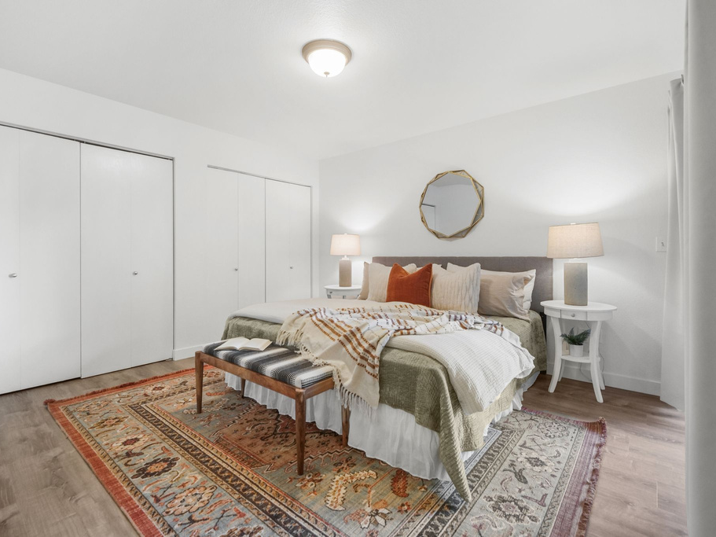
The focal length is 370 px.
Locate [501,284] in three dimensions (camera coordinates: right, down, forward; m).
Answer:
(1.23, 0.13, 3.15)

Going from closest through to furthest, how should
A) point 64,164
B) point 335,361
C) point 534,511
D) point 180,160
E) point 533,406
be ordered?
1. point 534,511
2. point 335,361
3. point 533,406
4. point 64,164
5. point 180,160

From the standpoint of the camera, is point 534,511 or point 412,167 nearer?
point 534,511

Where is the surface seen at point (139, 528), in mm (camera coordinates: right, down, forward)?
(-884, 1051, 1469)

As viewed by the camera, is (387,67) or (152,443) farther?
(387,67)

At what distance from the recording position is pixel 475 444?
1.82m

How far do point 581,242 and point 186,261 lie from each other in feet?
12.4

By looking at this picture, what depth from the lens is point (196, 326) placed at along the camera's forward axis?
13.4 ft

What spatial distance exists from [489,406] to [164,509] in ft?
5.32

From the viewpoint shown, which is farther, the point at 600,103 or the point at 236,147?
the point at 236,147

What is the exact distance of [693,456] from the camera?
97cm

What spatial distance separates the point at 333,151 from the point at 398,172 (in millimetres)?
1051

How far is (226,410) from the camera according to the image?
8.51ft

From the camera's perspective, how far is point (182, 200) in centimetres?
395

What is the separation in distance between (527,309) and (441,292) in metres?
0.77

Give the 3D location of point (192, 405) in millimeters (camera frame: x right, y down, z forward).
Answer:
(-1216, 1006, 2681)

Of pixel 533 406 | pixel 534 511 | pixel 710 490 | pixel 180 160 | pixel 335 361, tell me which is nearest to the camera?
pixel 710 490

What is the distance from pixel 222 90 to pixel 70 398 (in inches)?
110

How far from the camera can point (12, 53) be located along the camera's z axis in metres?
2.62

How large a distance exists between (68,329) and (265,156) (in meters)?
2.85

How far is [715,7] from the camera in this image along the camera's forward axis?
961 mm

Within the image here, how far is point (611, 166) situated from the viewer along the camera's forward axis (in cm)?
310

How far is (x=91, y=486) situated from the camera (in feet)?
5.75
